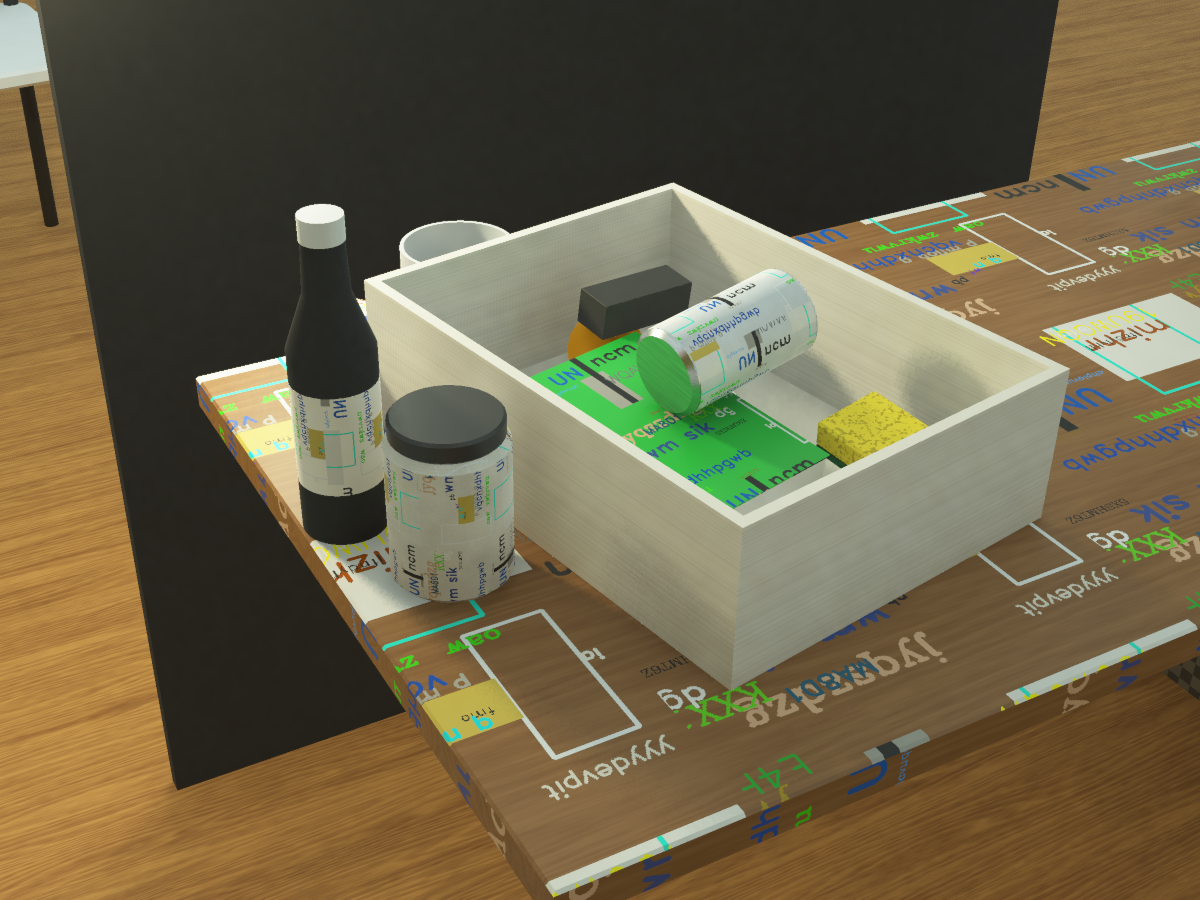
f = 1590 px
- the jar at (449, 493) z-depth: 0.980 m
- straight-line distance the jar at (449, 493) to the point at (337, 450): 0.106 m
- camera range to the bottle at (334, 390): 1.021 m
